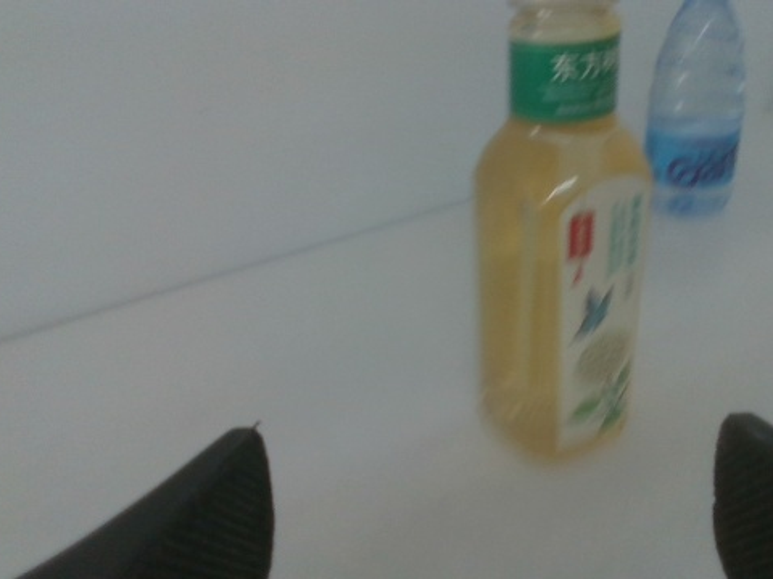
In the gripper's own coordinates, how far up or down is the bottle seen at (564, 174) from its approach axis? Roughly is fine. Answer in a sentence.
In the gripper frame, the vertical correction needed to align with the bottle seen at (564, 174) is 0.02 metres up.

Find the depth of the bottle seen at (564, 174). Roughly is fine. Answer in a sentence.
Seen from the camera, the bottle seen at (564, 174) lies at a depth of 0.26 metres.

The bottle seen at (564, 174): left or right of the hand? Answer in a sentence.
The side of the gripper that the bottle seen at (564, 174) is on is the right.

